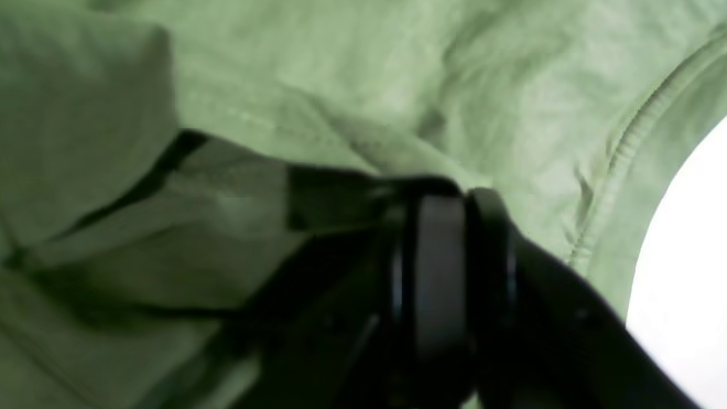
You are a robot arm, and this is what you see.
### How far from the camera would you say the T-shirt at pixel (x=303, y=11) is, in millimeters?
193 millimeters

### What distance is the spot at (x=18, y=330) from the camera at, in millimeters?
148 millimeters

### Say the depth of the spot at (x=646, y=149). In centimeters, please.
21.5 centimeters

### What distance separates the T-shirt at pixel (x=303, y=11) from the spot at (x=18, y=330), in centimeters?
11.5 centimeters

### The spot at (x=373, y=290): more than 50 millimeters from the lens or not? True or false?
true

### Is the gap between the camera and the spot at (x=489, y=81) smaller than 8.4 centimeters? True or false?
false

